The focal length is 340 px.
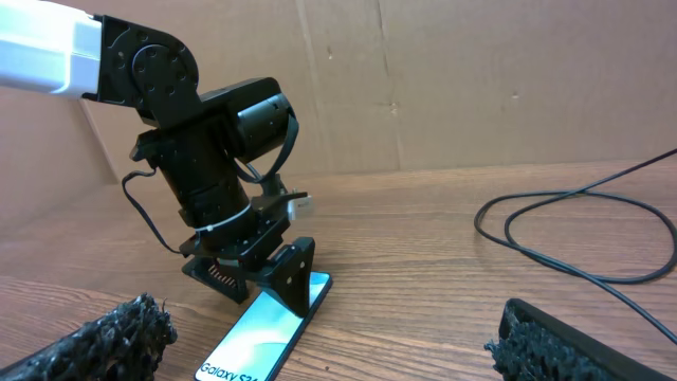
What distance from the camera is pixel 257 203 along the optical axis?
348 millimetres

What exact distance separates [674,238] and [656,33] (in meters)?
0.276

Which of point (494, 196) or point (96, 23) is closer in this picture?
point (96, 23)

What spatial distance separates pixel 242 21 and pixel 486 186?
1.670 ft

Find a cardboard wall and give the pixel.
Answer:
(424, 86)

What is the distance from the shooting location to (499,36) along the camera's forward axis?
49.8 cm

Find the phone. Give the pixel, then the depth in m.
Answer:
(266, 327), 0.350 m

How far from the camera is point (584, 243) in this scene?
0.371m

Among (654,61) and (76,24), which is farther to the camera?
(654,61)

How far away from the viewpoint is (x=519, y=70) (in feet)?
1.667

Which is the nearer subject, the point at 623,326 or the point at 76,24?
the point at 76,24

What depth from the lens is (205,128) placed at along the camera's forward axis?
27.7 centimetres

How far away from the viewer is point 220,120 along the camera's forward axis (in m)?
0.282

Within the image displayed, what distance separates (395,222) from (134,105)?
13.89 inches

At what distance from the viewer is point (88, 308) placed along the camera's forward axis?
469 mm

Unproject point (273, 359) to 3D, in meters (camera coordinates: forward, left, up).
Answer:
(0.311, 0.057, -0.155)

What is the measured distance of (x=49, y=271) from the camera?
23.69 inches

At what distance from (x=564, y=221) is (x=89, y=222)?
0.917 meters

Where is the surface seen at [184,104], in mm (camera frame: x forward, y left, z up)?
(257, 113, 64)
